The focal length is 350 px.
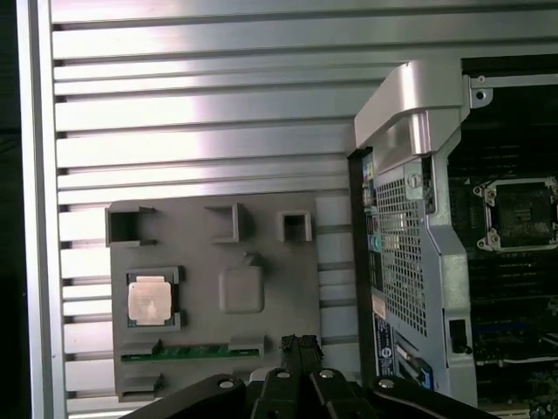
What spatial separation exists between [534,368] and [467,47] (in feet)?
1.084

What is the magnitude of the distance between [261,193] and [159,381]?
0.222 m

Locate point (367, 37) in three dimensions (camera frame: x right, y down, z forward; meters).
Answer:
(0.100, -0.196, 0.382)

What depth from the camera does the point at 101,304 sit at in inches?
14.50

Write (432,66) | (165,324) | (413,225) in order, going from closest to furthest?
(432,66) → (413,225) → (165,324)

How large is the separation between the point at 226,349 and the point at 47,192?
255 mm

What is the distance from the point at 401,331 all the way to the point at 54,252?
0.356m

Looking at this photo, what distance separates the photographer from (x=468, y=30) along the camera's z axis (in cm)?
38.4

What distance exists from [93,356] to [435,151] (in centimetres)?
38.4

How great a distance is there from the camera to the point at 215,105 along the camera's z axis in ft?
1.238

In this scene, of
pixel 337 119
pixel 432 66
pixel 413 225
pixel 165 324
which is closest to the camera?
pixel 432 66

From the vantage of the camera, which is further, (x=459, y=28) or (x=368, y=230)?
(x=459, y=28)

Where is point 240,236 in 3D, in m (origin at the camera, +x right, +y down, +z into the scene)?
(-0.036, 0.023, 0.338)

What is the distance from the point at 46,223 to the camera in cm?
37.0

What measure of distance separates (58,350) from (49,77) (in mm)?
296

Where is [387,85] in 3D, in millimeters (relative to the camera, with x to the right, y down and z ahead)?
(74, -86, 231)

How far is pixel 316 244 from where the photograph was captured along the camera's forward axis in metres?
0.370

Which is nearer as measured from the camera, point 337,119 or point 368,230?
point 368,230

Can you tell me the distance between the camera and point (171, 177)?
375 millimetres

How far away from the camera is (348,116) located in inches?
14.92

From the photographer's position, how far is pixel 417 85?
20.9 centimetres

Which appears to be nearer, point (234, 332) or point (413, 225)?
point (413, 225)

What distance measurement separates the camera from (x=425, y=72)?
0.681ft
